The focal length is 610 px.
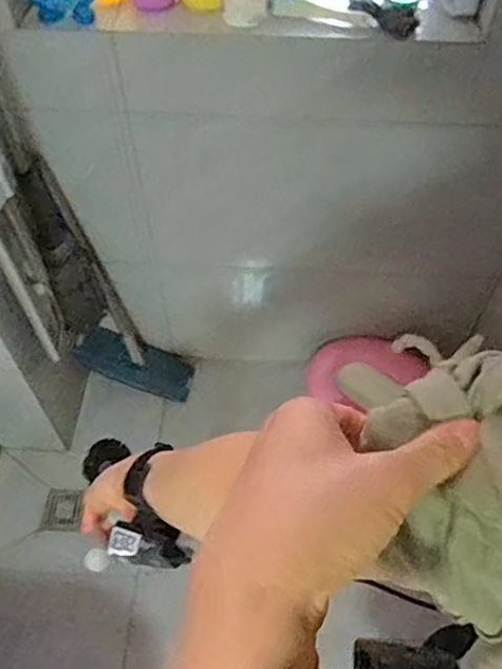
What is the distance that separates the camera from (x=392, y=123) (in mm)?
1089

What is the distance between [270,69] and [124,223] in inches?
19.03

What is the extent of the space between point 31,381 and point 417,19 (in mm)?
1017

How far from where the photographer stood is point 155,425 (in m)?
1.627

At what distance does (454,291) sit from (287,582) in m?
1.353

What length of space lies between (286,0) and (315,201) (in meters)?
0.418

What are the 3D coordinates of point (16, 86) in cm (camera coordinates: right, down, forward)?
(-40.4, -42.8, 106.3)

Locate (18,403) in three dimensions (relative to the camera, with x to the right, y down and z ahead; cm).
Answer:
(-51.8, 15.4, 136.4)

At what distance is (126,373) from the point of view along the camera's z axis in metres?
1.573

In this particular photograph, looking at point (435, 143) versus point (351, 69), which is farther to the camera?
point (435, 143)

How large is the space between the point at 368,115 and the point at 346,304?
566mm

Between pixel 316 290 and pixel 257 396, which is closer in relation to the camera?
pixel 316 290

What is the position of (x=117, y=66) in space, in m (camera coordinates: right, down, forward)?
(-0.226, -0.456, 1.045)

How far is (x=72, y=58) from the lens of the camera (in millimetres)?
1028

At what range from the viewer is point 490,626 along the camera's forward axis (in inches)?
10.23

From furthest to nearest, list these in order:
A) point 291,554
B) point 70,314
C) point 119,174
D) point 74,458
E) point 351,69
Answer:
point 74,458, point 70,314, point 119,174, point 351,69, point 291,554

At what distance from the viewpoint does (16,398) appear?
135.0 centimetres

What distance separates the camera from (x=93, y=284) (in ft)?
4.596

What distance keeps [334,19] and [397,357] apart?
80.5cm

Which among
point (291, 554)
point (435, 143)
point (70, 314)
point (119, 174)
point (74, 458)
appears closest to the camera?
point (291, 554)

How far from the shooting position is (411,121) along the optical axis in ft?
3.519

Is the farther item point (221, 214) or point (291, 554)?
point (221, 214)

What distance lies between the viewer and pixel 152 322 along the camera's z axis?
1572 mm
